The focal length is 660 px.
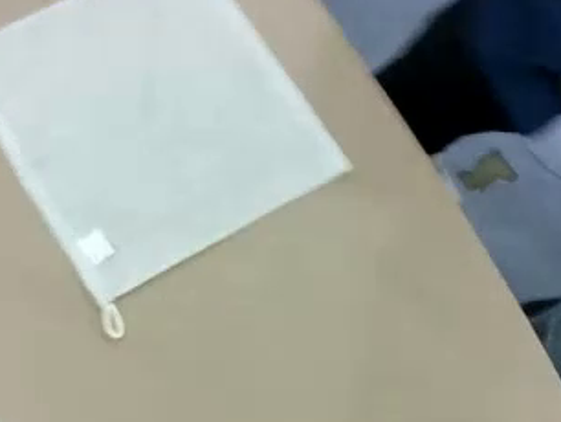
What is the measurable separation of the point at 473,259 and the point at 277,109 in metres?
0.306

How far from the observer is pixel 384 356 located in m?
0.737

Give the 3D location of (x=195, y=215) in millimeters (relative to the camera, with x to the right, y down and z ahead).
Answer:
(-93, 4, 725)

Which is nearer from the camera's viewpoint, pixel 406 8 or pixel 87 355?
pixel 87 355

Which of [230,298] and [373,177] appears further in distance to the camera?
[373,177]

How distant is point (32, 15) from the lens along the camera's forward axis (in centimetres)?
74.9

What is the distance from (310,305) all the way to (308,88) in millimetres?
272

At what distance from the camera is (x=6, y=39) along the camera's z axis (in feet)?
2.396

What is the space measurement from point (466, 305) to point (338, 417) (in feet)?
0.720

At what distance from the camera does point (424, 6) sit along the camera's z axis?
213.3 centimetres

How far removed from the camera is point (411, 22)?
6.855 ft

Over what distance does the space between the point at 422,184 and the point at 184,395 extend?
39.4 cm

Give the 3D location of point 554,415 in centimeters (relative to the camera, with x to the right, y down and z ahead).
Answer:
(35.9, 25.4, 78.2)

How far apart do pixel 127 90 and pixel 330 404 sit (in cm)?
42.3

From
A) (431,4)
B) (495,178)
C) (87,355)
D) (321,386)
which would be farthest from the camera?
(431,4)

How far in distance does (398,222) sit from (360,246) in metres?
0.063

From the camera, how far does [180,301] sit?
0.691 meters

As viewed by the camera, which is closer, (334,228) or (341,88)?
(334,228)

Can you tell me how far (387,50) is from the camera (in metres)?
2.022

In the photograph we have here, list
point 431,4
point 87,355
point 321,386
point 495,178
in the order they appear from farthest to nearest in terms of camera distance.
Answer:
1. point 431,4
2. point 495,178
3. point 321,386
4. point 87,355

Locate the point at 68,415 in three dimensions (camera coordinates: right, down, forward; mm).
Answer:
(-214, 202, 622)

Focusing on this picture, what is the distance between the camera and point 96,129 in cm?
72.6

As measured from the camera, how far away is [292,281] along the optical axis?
734 millimetres
